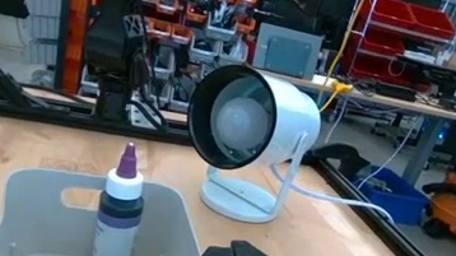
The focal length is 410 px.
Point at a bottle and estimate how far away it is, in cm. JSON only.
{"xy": [121, 195], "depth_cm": 30.7}
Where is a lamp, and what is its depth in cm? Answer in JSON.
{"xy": [255, 124], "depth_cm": 45.2}
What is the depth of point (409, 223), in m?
2.616
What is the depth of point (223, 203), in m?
0.509
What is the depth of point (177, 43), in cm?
212.7
